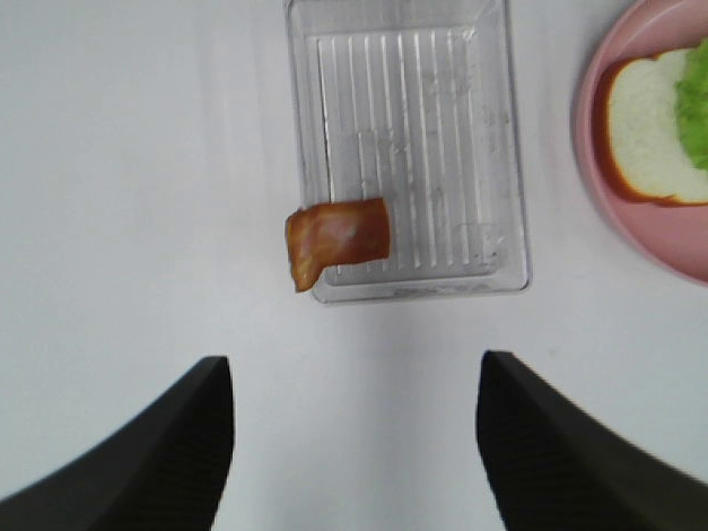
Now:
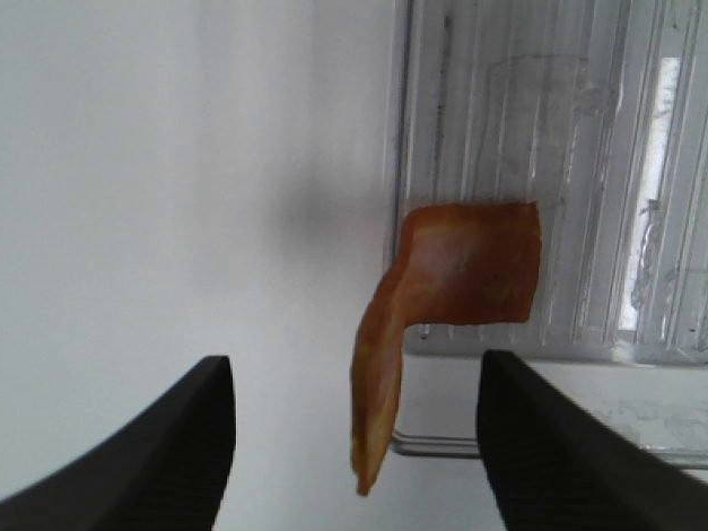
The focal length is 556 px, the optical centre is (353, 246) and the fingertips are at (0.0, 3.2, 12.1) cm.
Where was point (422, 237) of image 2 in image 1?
[327, 219]
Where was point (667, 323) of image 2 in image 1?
[462, 253]
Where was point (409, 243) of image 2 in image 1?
[315, 217]
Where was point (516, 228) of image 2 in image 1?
[375, 211]
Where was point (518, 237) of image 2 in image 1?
[377, 215]
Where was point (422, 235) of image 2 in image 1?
[327, 217]
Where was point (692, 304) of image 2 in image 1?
[473, 242]
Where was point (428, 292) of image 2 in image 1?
[336, 247]
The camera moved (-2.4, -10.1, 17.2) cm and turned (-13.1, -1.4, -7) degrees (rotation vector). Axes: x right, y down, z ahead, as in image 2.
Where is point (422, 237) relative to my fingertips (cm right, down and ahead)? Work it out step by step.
Same point in image 1: (327, 219)
Lens distortion: small
Without the rotation = (327, 219) rotated by (13.1, 1.4, 7) degrees = (351, 86)
Parallax in y = 86 − 237 = -151 px
Pixels from centre = 86 − 246 = -160 px
Depth = (focal length × move down − pixels from centre × move ahead) / parallax = (556 × (-10.1) − (-160) × 17.2) / (-151) = (-5615.6 − (-2752)) / (-151) = -2863.6 / (-151) = 19.0 cm
Right of the camera = (x − centre x) × depth / focal length = (422 − 353) × 19.0 / 556 = 2.4 cm
Down from the camera = (y − centre y) × depth / focal length = (237 − 246) × 19.0 / 556 = -0.3 cm
From the fingertips = (right, down, depth) − fingertips = (2.4, -0.3, 19.0) − (0.0, 3.2, 12.1) = (2.4, -3.5, 6.9) cm
Would closing now pinch that exact spot? no
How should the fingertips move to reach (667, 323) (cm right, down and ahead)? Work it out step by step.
Same point in image 1: (462, 253)
Lens distortion: small
Without the rotation = (462, 253) rotated by (13.1, 1.4, 7) degrees = (485, 139)
Parallax in y = 139 − 323 = -184 px
Pixels from centre = 139 − 246 = -107 px
Depth = (focal length × move down − pixels from centre × move ahead) / parallax = (556 × (-10.1) − (-107) × 17.2) / (-184) = (-5615.6 − (-1840.4)) / (-184) = -3775.2 / (-184) = 20.5 cm
Right of the camera ≈ 11.4 cm
Down from the camera ≈ 2.8 cm
From the fingertips = (right, down, depth) − fingertips = (11.4, 2.8, 20.5) − (0.0, 3.2, 12.1) = (11.4, -0.4, 8.4) cm
Would closing now pinch that exact spot? no
